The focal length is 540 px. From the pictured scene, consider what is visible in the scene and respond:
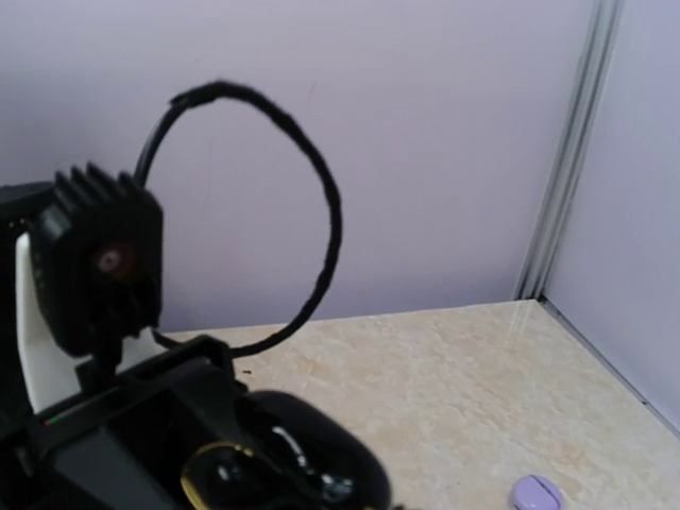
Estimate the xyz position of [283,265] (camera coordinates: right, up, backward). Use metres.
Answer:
(-0.070, -0.013, -0.733)

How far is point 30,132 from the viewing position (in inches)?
21.31

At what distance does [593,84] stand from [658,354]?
1.291ft

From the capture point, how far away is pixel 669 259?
2.099 feet

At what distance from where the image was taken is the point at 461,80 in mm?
685

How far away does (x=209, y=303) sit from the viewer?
72.6 centimetres

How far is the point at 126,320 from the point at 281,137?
51.6 cm

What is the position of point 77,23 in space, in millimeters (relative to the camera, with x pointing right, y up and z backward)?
(-267, 240, -505)

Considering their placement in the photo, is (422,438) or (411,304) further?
(411,304)

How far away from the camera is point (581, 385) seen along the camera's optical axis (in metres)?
0.661

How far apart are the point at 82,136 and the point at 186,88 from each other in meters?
0.128

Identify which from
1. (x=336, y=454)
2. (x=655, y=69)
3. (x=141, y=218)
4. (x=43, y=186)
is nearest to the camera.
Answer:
(x=336, y=454)

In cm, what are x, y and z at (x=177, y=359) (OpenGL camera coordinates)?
(-6.0, -4.0, -20.2)

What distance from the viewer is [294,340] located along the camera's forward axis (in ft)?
2.242

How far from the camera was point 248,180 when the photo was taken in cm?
65.8

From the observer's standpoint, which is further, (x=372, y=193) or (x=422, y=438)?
(x=372, y=193)

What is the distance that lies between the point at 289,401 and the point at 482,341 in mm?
635

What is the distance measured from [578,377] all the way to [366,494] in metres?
0.653

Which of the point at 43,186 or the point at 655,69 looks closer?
the point at 43,186

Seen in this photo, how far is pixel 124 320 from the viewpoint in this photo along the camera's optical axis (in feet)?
0.503

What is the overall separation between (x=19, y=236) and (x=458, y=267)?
71.8cm

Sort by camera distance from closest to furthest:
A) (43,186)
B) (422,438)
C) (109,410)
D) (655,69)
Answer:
(109,410)
(43,186)
(422,438)
(655,69)

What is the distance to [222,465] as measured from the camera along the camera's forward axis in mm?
129
